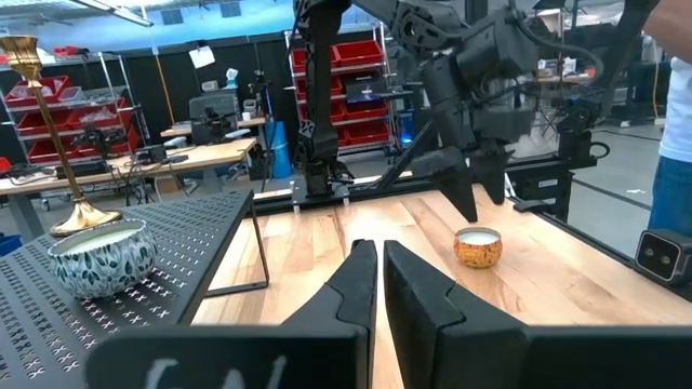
Which way, right or left, would I slide the gripper in a photo edit to move it away from the brass candlestick?
right
When adding a border on one side to centre the brass candlestick, which side gets the border, right or left?
left
Which way does the candle bowl at (102, 258) travel if it's shoved outward, away from the photo's middle, left or right?
left
